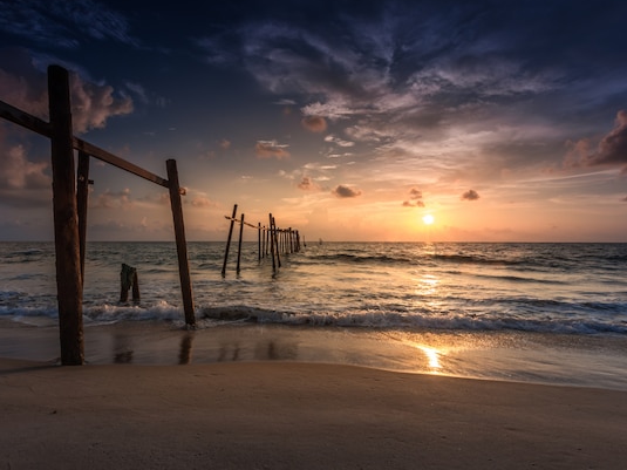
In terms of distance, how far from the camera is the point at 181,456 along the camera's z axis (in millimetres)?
2152

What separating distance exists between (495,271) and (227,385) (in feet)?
86.0

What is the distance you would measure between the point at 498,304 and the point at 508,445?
10.2 m

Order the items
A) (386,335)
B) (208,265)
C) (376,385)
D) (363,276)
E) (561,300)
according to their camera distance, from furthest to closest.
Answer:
(208,265) → (363,276) → (561,300) → (386,335) → (376,385)

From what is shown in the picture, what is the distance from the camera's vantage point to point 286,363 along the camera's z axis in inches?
191

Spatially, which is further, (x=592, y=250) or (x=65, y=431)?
(x=592, y=250)

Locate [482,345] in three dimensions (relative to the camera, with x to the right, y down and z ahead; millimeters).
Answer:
(3013, 1983, 6577)

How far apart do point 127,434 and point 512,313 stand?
10077 mm

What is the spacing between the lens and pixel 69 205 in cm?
430

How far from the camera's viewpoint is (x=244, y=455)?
2.20 meters

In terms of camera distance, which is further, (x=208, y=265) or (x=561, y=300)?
(x=208, y=265)

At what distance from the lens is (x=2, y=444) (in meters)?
2.25

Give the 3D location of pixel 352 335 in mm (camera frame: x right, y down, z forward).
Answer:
(749, 1982, 7095)

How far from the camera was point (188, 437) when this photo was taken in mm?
2397

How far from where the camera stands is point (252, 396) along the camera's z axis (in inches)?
132

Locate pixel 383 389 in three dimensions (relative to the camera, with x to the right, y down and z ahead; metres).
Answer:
(0.72, 1.60, 3.75)

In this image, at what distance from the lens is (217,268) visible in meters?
26.5

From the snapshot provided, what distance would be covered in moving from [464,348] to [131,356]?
5.39m

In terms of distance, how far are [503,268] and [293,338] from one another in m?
26.1

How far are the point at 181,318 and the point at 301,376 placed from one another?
5.26 meters

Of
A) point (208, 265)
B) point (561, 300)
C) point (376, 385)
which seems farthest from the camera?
point (208, 265)

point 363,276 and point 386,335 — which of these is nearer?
point 386,335

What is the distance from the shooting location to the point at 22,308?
29.6 feet
